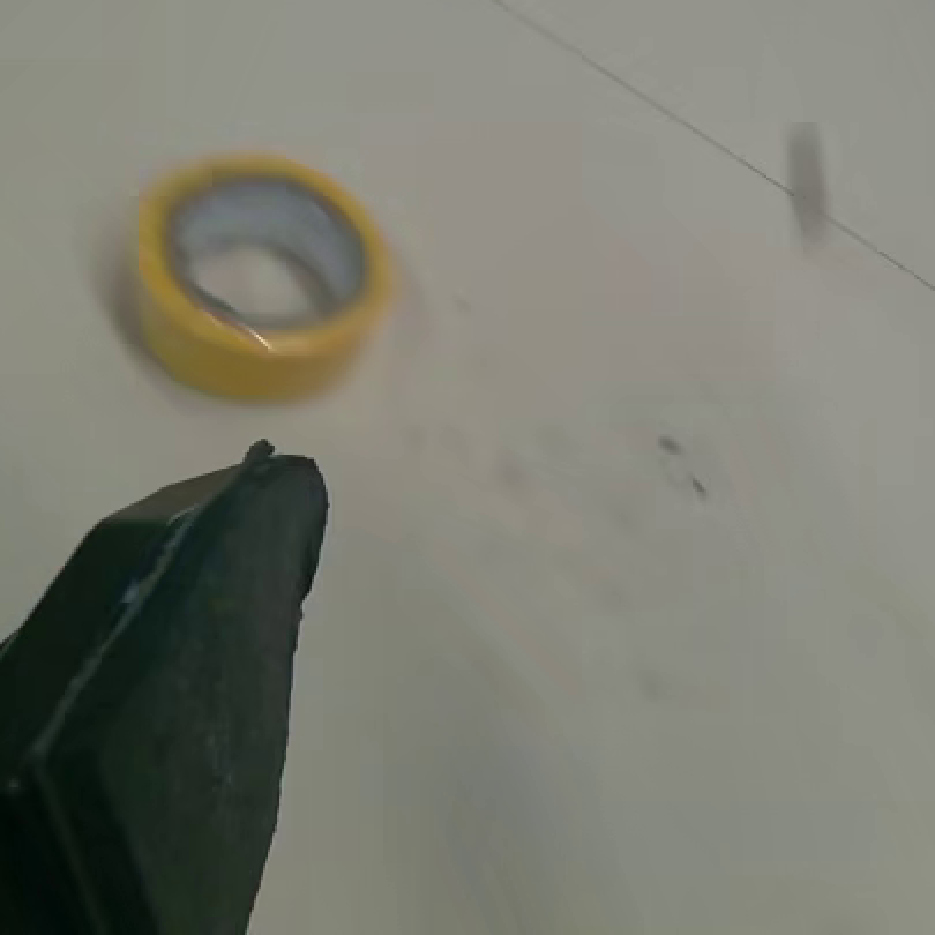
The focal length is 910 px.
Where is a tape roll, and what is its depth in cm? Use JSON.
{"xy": [275, 206], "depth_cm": 18.2}
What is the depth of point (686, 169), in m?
0.278
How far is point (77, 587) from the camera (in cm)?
6.5
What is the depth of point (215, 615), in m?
0.070
